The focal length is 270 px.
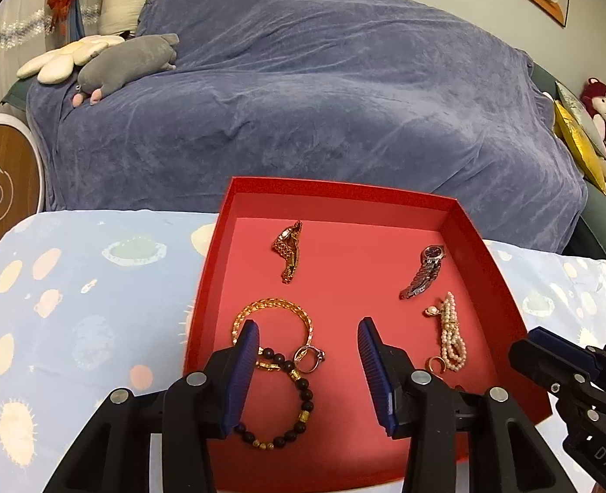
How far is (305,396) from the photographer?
0.156m

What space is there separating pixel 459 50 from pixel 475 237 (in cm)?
119.4

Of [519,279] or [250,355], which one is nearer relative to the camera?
[250,355]

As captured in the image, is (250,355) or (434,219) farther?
(434,219)

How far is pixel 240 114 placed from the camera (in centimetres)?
61.8

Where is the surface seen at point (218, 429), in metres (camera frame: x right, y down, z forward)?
(-0.024, 0.051, 0.061)

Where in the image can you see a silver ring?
(311, 355)

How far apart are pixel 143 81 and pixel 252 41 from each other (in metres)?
0.434

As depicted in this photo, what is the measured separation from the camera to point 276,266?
235 millimetres

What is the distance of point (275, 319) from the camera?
0.199 metres

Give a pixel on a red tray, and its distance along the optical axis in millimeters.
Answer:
(221, 237), 210 millimeters

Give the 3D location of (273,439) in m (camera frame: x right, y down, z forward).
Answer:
(-0.019, 0.117, 0.133)

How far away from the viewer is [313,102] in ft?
2.042

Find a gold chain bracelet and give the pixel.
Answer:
(274, 303)

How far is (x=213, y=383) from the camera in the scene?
0.076m

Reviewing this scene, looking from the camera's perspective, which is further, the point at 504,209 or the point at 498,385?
the point at 504,209

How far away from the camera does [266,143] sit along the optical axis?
2.143 feet

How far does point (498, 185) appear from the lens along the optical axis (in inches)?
26.49

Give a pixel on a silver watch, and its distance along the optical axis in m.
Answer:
[424, 271], 0.243 m

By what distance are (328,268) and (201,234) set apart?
129mm

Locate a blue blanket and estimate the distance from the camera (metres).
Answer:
(308, 98), 0.626 metres

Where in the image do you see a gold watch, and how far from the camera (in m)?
(287, 246), 0.240 m

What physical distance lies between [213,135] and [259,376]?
2.103 ft
